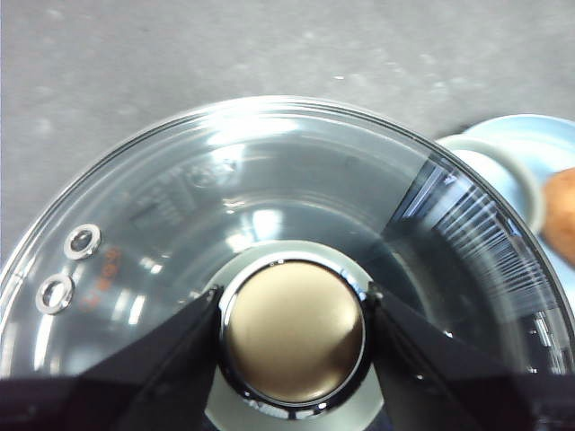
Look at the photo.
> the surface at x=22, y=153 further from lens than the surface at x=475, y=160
Yes
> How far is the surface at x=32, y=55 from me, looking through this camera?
In camera coordinates, the surface at x=32, y=55 has a depth of 38.3 cm.
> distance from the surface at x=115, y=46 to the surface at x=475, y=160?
As the crow flies, the surface at x=115, y=46 to the surface at x=475, y=160 is 33.9 cm.
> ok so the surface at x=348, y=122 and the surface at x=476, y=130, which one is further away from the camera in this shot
Of the surface at x=348, y=122 and the surface at x=476, y=130, the more remote from the camera is the surface at x=476, y=130.
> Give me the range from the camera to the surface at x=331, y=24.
The distance between the lens and the surface at x=331, y=24 is 40.7 cm.
